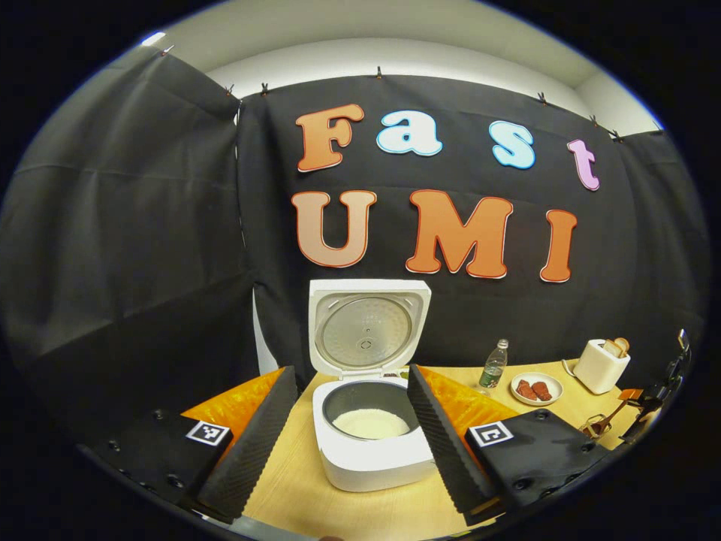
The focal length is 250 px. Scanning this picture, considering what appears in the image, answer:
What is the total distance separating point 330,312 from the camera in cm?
42.4

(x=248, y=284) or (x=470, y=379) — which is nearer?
(x=470, y=379)

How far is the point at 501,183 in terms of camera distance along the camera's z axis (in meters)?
0.676

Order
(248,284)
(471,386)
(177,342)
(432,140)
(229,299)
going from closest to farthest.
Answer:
(177,342) < (471,386) < (432,140) < (229,299) < (248,284)

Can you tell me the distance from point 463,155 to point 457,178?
4.22 inches

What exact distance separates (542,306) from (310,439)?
35.51 inches

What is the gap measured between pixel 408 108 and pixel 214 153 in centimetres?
76.6

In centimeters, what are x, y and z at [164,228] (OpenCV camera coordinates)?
(-55.0, -14.0, 50.2)

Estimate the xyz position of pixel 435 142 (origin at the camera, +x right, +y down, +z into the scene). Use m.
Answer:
(0.266, -0.507, 0.699)

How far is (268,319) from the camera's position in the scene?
3.233 ft

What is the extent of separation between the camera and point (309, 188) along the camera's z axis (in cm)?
82.7

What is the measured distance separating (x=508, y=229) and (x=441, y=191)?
0.275 metres

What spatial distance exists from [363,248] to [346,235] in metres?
0.078

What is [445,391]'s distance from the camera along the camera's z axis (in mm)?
106

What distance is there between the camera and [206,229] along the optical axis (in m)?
0.687

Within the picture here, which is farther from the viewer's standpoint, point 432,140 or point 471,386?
point 432,140

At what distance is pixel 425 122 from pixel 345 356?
88.0cm

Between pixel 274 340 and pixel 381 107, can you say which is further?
pixel 274 340

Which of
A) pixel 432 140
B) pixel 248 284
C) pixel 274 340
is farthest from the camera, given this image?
pixel 274 340

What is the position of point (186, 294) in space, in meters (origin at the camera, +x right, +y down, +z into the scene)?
(-0.518, 0.082, 0.577)

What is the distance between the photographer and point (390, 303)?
44.4 centimetres

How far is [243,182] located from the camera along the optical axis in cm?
85.7

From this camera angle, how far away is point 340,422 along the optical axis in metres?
0.411
